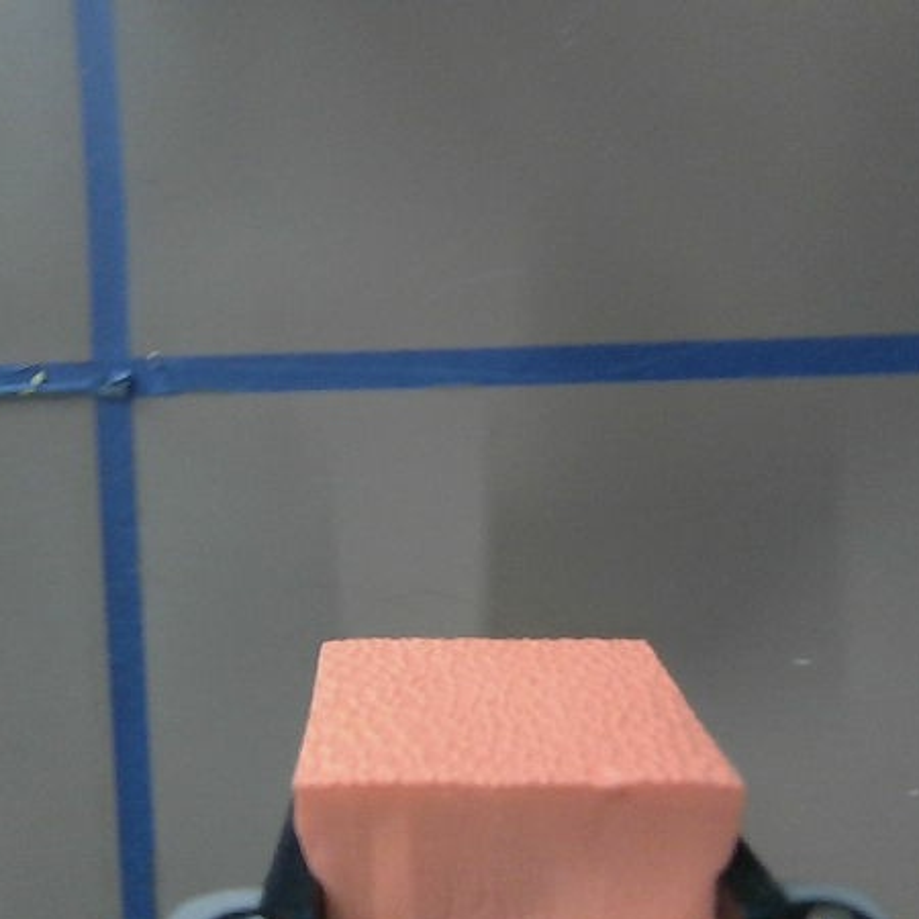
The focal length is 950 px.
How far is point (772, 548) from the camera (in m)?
0.240
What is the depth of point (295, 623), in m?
0.246
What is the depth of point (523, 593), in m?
0.243
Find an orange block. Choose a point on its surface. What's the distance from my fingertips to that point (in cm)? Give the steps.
Where the fingertips would meet: pixel (499, 835), depth ≈ 16.0 cm
Orange block: pixel (517, 807), depth ≈ 12.3 cm
Ahead = object depth - fingertip depth = 12.3 - 16.0 = -3.7 cm
Right of the fingertips ≈ 0.0 cm
Down from the fingertips ≈ -1.7 cm
Straight-line distance = √(ahead² + right² + down²) = √((-3.7)² + 0.0² + (-1.7)²) = 4.1 cm
